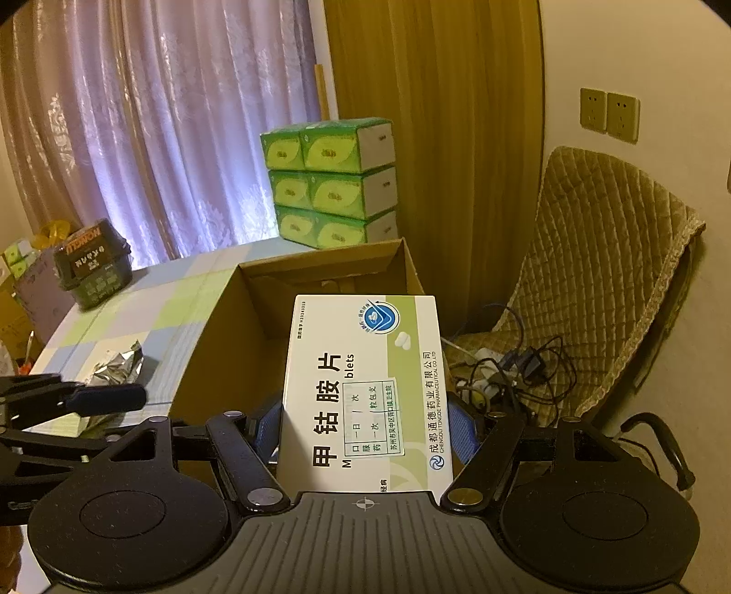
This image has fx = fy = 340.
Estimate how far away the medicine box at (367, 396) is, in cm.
13.0
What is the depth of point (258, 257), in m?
0.701
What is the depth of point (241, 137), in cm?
131.9
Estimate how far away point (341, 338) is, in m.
0.139
